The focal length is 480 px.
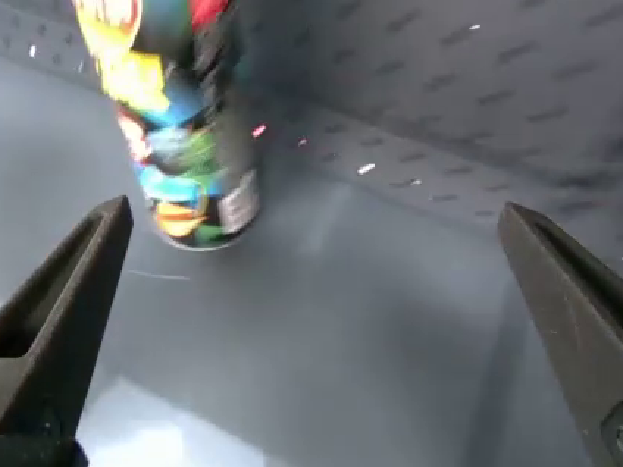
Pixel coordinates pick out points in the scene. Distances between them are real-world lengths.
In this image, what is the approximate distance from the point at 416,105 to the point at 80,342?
0.493 ft

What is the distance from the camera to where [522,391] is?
24.5 centimetres

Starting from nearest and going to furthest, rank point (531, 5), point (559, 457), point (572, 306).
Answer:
1. point (572, 306)
2. point (531, 5)
3. point (559, 457)

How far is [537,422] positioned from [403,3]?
19.9 cm

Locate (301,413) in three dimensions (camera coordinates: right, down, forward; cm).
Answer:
(-0.5, 8.9, 23.9)

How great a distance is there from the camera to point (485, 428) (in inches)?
9.27

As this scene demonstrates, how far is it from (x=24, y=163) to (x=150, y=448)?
226 mm

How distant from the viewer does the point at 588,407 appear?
90 mm

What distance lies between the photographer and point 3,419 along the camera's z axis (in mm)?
64

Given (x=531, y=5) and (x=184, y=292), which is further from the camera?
(x=184, y=292)

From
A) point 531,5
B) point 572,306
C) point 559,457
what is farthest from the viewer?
point 559,457

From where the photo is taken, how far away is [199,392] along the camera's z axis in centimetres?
24.4

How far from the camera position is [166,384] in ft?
0.809

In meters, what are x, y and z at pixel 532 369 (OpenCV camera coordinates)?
(0.112, 0.069, 0.252)

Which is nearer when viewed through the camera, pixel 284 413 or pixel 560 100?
pixel 560 100

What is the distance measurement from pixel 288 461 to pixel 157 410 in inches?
2.75

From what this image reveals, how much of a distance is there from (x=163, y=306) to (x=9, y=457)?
8.56 inches

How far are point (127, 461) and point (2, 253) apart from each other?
0.160 metres

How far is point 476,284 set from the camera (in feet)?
0.909

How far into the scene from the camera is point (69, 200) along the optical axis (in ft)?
1.037

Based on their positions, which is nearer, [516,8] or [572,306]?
[572,306]

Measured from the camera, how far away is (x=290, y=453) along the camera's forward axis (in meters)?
0.228

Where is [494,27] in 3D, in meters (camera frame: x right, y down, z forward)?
(0.057, -0.064, 0.153)
